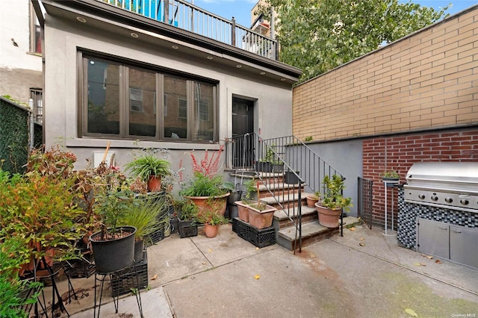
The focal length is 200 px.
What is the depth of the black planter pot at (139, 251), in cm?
213.5
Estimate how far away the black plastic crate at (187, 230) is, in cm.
339.1
